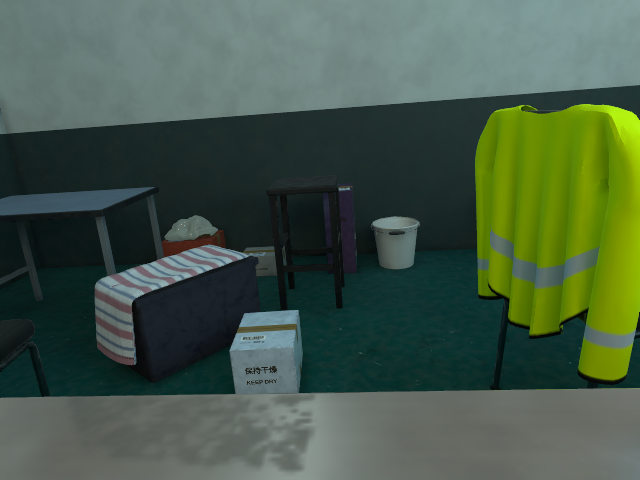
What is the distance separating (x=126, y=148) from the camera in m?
3.069

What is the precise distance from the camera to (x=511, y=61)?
2733 millimetres

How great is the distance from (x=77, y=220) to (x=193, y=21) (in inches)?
61.18

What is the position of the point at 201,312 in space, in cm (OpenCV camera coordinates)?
(-48.2, 29.5, 190.4)

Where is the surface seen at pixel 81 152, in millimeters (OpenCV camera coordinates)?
(-1580, -580, 3102)

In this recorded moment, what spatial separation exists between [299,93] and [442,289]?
1.457m

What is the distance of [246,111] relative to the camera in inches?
115.79

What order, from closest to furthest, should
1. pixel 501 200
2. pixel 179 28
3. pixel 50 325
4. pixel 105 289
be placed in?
pixel 501 200, pixel 105 289, pixel 50 325, pixel 179 28

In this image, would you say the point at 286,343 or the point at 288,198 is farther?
the point at 288,198

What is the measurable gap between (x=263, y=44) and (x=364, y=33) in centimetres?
60.7

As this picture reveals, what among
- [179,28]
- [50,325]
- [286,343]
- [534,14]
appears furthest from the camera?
[179,28]

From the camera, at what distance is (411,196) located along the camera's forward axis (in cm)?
300.0

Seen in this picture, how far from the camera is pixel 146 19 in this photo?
2837 mm

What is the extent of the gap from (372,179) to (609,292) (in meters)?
2.088

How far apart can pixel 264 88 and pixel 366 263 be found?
1.258m

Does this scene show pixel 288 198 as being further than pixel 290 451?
Yes

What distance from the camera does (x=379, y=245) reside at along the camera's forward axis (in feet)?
9.212

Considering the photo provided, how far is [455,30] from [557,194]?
1.953 metres

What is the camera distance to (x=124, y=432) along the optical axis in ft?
0.894

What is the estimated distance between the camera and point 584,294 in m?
1.060

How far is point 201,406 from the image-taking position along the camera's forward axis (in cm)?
29.1

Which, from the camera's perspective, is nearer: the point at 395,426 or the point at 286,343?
the point at 395,426

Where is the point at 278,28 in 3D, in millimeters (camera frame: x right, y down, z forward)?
(-247, -1260, 2789)
